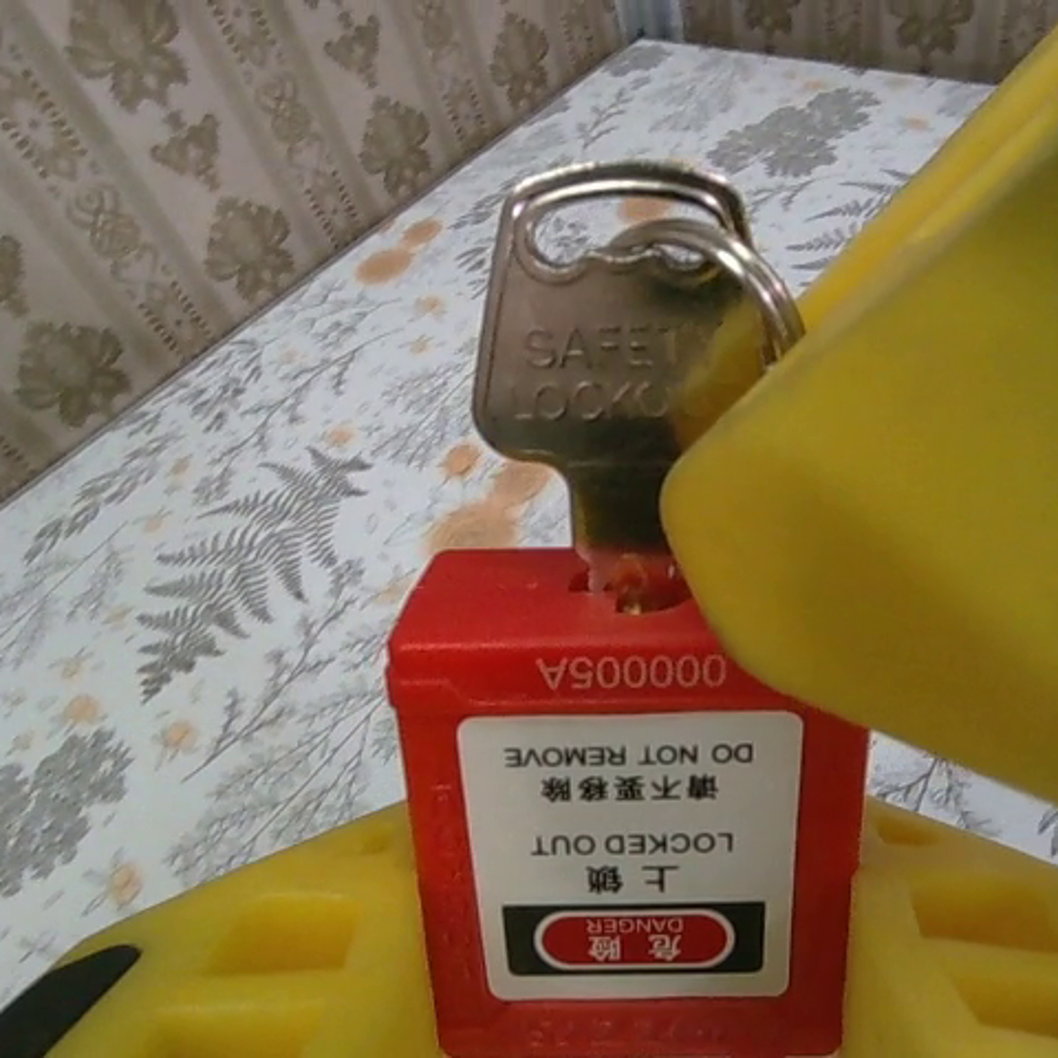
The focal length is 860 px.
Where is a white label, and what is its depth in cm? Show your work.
Position in the image: (633, 838)
Opposite edges: (472, 859), (794, 853)
Size in pixels = √((794 - 472)² + (859 - 853)²) = 322 px
Actual size ≈ 2.6 cm
Distance = focal length · actual size / size in pixels = 860 · 2.6 / 322 = 6.9 cm
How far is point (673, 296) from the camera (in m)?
0.063
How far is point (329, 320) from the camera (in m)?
0.553
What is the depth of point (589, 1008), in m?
0.074
